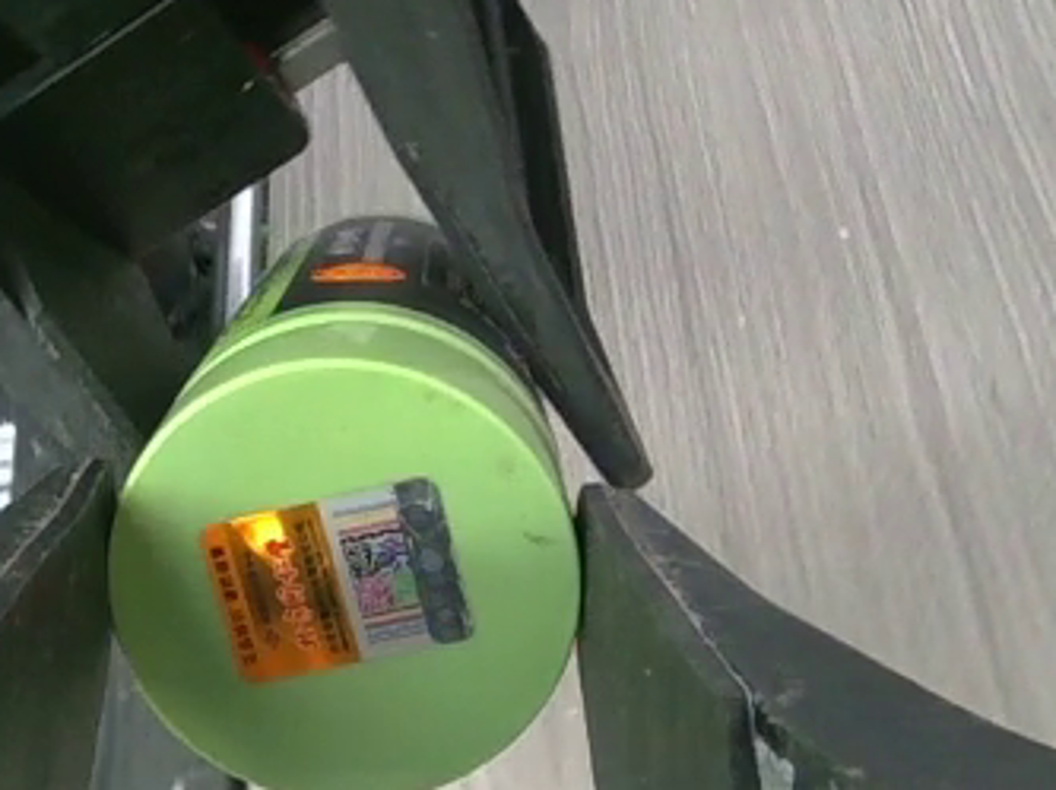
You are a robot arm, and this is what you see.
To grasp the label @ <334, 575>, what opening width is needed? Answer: ~1.0in
